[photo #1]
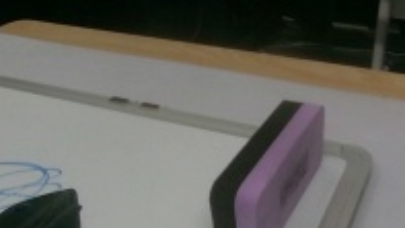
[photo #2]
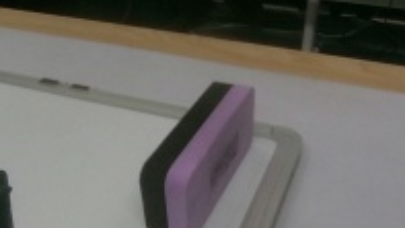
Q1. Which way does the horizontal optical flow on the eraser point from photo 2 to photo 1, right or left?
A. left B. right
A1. B

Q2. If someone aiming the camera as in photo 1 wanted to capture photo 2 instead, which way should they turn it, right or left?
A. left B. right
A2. B

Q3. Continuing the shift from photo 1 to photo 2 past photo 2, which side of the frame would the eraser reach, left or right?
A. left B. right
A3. A

